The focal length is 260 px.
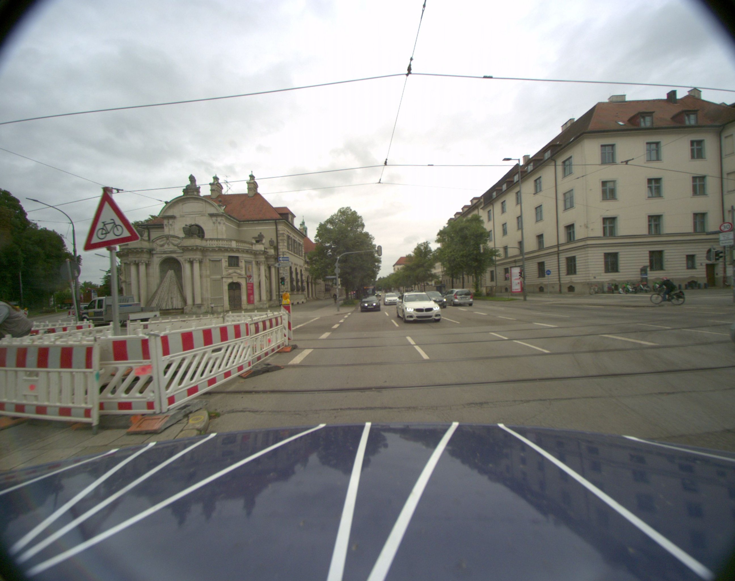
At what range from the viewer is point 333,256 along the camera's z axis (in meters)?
35.3

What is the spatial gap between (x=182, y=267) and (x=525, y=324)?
33.4 metres

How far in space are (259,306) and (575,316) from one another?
1217 inches

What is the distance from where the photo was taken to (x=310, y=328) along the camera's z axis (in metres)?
13.3

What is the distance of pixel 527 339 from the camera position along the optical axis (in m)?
8.51

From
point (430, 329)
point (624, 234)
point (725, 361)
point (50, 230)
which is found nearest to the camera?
point (725, 361)

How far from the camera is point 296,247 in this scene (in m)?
42.9

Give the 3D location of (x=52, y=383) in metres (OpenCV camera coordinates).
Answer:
(-3.69, 1.05, 3.00)

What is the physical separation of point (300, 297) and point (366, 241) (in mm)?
16608

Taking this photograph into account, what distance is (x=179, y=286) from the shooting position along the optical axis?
92.5 ft

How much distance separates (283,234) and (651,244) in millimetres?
44814

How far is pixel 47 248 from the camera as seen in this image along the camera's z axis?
228 feet

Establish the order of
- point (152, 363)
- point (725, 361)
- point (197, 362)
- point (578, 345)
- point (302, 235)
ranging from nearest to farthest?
point (152, 363)
point (197, 362)
point (725, 361)
point (578, 345)
point (302, 235)

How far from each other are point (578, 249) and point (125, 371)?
3981 cm

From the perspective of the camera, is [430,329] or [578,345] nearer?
[578,345]

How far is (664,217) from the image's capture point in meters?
29.4

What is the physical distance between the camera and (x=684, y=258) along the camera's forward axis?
29.4m

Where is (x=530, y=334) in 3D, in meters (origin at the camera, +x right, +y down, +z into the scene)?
(5.97, 1.50, 9.52)

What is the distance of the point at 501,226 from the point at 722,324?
42515mm

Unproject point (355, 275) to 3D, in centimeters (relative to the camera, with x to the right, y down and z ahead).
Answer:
(-175, -225, 3306)

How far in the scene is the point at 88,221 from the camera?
3.24 m

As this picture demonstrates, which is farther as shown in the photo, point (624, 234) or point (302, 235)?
point (302, 235)

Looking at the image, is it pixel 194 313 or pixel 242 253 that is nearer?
pixel 194 313
